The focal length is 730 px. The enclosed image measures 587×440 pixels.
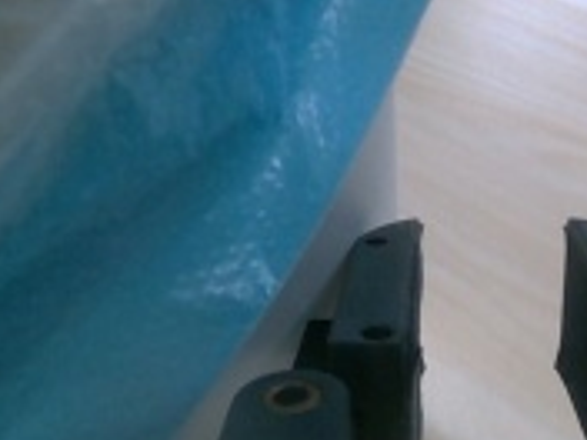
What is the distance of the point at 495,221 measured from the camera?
0.801ft

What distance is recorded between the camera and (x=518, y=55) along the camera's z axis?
0.301 metres

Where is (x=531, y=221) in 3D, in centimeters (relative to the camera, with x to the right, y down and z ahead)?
(8.3, 0.0, 24.1)

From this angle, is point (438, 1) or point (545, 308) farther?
point (438, 1)

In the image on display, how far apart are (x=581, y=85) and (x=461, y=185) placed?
7.6cm

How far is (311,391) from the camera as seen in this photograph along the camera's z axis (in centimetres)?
7.2

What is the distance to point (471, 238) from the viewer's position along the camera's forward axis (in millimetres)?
241

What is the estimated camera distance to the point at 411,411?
7.9 centimetres

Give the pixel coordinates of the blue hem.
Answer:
(275, 118)

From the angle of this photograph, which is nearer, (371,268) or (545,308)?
(371,268)

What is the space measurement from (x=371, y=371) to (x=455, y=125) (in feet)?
0.705

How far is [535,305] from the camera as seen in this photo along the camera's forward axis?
22.0 cm

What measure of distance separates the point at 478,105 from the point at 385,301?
21.5 centimetres

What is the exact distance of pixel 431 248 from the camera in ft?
0.793

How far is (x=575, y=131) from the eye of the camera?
267mm

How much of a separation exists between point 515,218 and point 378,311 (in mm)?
173

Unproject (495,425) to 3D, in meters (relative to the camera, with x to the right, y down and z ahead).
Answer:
(0.057, 0.058, 0.197)
